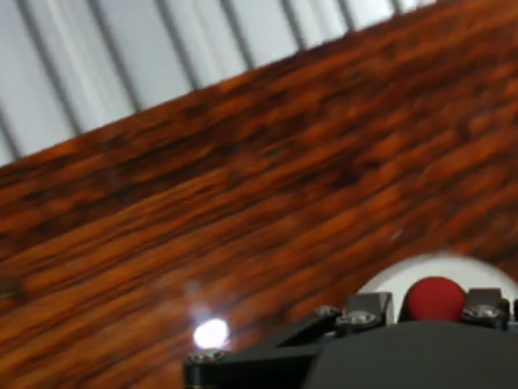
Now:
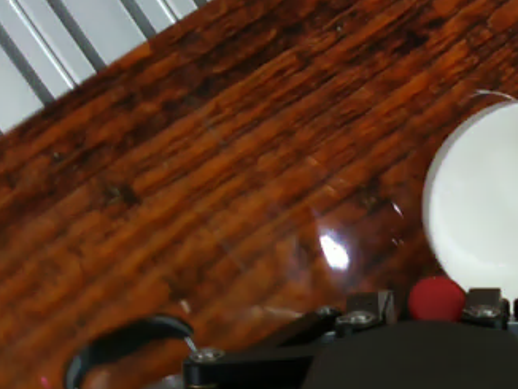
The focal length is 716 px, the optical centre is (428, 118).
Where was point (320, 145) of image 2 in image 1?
[232, 268]
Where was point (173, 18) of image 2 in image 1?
[106, 120]
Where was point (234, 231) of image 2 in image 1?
[123, 347]
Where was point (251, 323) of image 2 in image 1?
out of view
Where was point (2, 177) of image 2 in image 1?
out of view
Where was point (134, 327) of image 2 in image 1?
out of view
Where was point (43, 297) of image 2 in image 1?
out of view
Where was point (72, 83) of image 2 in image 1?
out of view
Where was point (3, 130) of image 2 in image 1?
out of view
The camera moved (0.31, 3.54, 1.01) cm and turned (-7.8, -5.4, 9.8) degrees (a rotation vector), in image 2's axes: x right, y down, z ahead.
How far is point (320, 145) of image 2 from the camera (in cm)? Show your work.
In image 1: (232, 268)
Lens distortion: small
Without the rotation = (232, 268) rotated by (7.8, 5.4, -9.8) degrees = (325, 191)
Shift in y = 191 - 145 = 46 px
Pixels from centre = 191 - 118 = 73 px
Depth = (focal length × move down - pixels from centre × move ahead) / shift = (716 × 3.54 - 73 × 1.01) / 46 = (2534.64 - 73.73) / 46 = 2460.91 / 46 = 53.5 cm
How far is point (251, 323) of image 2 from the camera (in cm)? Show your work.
In image 1: out of view, so can't triangulate
Depth ≈ 53.8 cm
